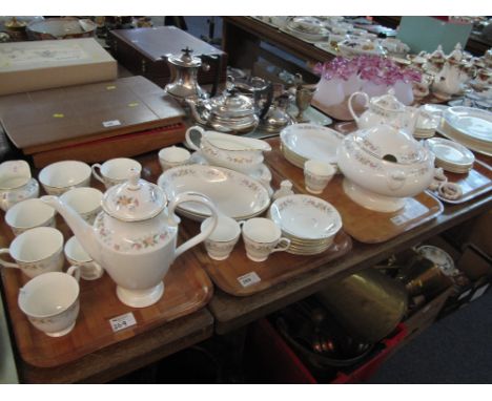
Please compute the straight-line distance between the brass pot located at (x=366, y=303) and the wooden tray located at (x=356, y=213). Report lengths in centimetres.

27 cm

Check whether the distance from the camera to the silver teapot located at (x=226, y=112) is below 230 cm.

yes

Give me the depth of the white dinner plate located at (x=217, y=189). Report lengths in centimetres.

125 cm

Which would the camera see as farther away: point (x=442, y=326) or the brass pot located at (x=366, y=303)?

point (x=442, y=326)

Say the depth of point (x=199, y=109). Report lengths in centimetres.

143 cm

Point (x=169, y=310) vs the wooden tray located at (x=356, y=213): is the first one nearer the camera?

yes

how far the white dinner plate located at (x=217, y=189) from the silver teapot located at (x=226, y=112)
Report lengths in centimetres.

24 cm

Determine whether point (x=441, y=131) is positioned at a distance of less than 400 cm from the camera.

yes

